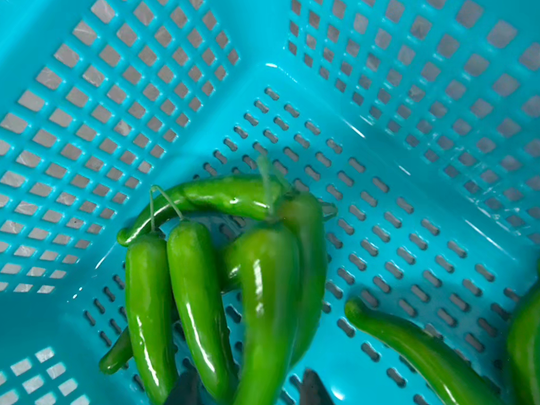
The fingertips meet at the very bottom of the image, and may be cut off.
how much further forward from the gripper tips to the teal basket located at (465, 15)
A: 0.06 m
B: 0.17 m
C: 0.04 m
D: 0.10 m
A
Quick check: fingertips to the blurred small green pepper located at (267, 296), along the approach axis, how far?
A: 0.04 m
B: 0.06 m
A
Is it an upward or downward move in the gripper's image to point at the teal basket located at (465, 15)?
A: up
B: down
A
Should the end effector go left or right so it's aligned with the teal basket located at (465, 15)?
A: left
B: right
B
